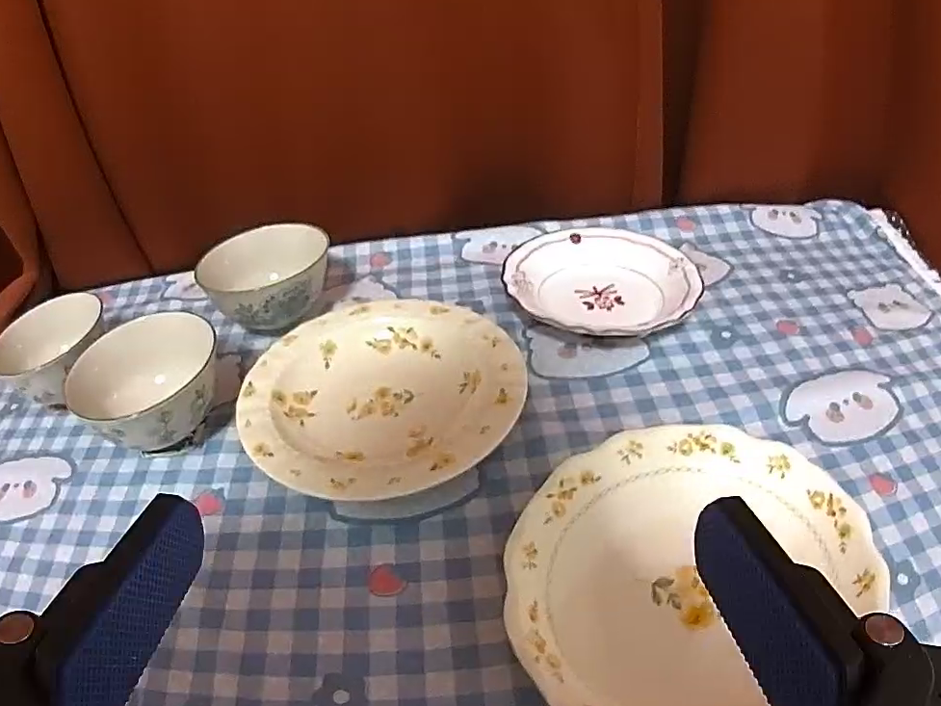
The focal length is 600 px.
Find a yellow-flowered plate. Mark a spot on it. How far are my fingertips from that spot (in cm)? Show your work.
Where the fingertips would meet: pixel (452, 496), depth ~ 12.9 cm
Yellow-flowered plate: pixel (379, 400), depth ~ 43.6 cm
Ahead = object depth - fingertip depth = 43.6 - 12.9 = 30.7 cm
Right of the fingertips ~ -5.2 cm
Down from the fingertips ~ 1.3 cm
Distance = sqrt(ahead**2 + right**2 + down**2) = sqrt(30.7**2 + (-5.2)**2 + 1.3**2) = 31.2 cm
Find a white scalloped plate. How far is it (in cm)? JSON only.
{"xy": [597, 282], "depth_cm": 53.7}
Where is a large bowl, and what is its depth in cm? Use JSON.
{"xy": [143, 386], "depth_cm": 42.9}
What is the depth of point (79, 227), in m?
0.578
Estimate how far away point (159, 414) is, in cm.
35.4
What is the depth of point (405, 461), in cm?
35.6
